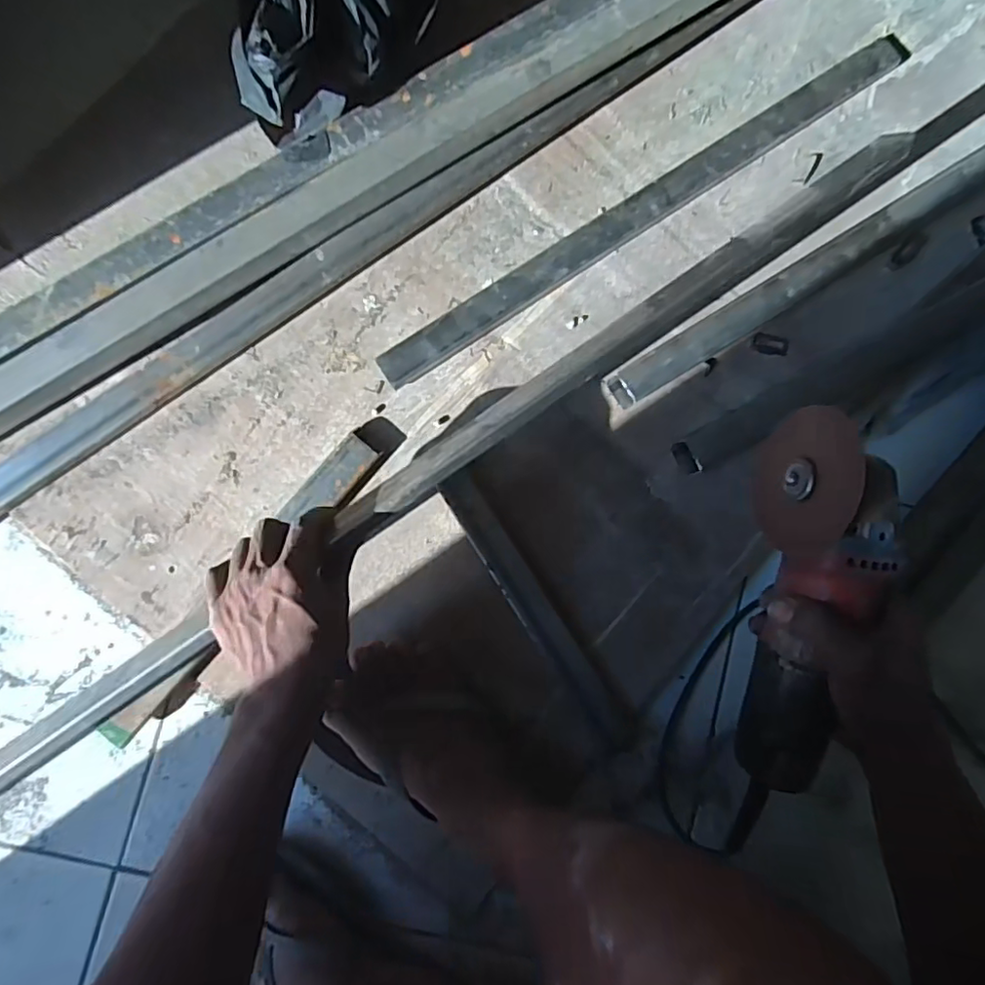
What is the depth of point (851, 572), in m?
0.379
